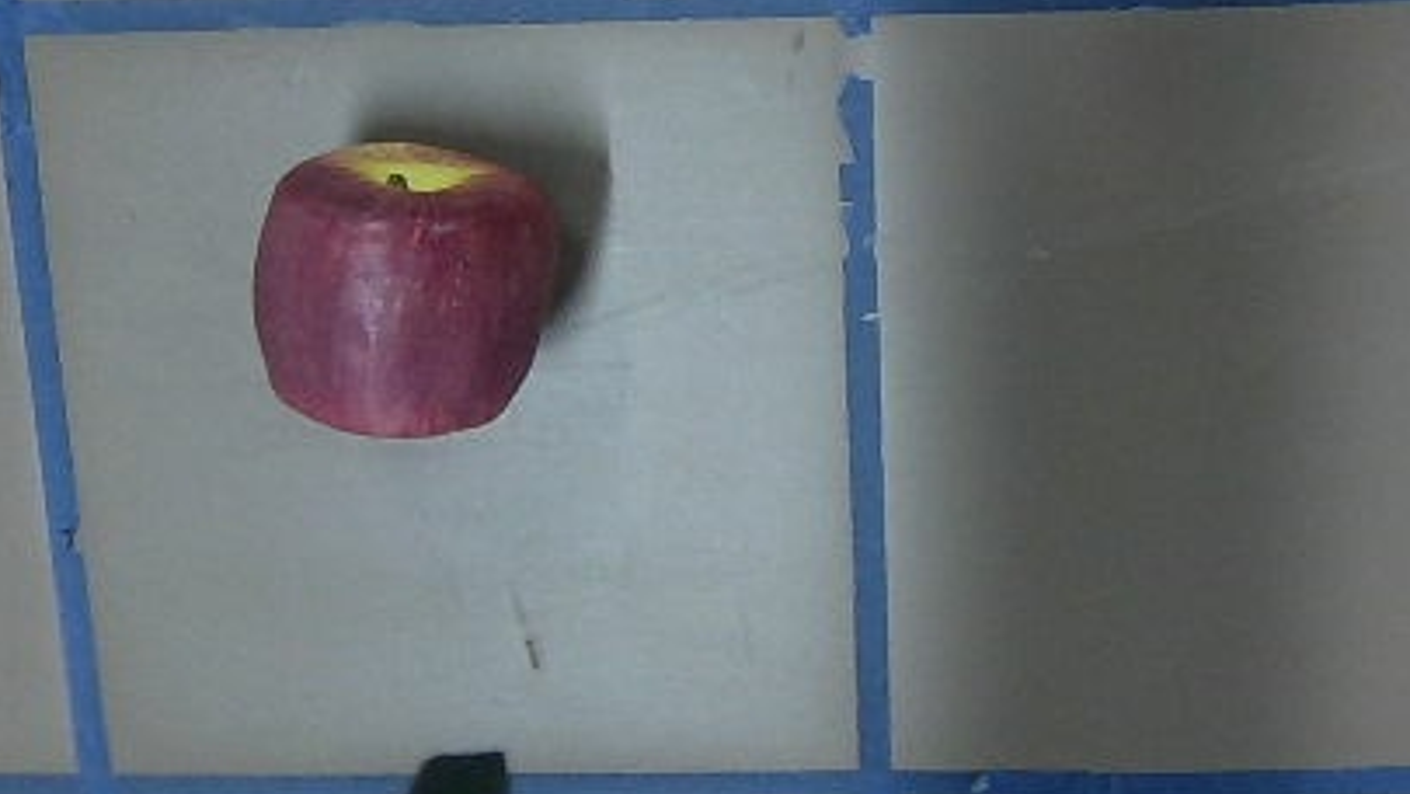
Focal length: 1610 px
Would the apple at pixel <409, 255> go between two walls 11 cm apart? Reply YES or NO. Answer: YES
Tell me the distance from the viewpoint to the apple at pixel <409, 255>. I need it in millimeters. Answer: 394 mm
